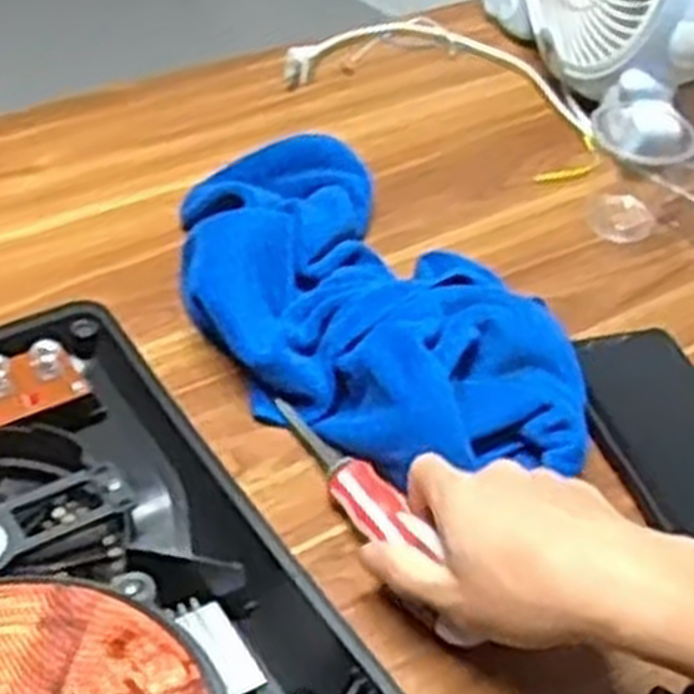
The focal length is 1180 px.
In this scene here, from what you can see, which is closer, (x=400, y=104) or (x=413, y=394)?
(x=413, y=394)

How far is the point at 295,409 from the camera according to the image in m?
0.630

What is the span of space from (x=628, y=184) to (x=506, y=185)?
0.290 ft

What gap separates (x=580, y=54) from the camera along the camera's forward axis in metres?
0.888

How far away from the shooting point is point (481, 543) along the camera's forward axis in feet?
1.604

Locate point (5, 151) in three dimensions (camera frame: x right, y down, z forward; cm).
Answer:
(-23.5, -13.4, 81.8)

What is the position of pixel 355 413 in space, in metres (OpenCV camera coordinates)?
(0.005, 0.034, 0.614)

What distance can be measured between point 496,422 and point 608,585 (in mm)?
155

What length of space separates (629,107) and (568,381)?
29.8cm

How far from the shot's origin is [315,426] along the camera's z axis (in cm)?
62.3

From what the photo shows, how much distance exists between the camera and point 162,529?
1.811ft

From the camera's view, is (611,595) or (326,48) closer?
(611,595)

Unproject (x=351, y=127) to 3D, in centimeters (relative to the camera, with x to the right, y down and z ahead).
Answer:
(0.4, -16.1, 86.6)

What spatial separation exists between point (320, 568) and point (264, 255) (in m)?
0.191

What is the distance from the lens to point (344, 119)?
0.875 meters

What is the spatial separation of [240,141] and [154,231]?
121 millimetres

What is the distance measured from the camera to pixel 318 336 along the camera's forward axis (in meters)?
0.639

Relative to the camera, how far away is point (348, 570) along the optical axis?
1.849ft

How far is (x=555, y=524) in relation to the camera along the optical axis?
1.581 feet

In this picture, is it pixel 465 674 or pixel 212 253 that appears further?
pixel 212 253

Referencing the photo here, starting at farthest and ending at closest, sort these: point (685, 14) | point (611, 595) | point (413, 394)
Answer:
point (685, 14)
point (413, 394)
point (611, 595)

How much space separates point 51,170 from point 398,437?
34.5 cm

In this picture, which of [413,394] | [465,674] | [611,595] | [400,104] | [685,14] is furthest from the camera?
[400,104]
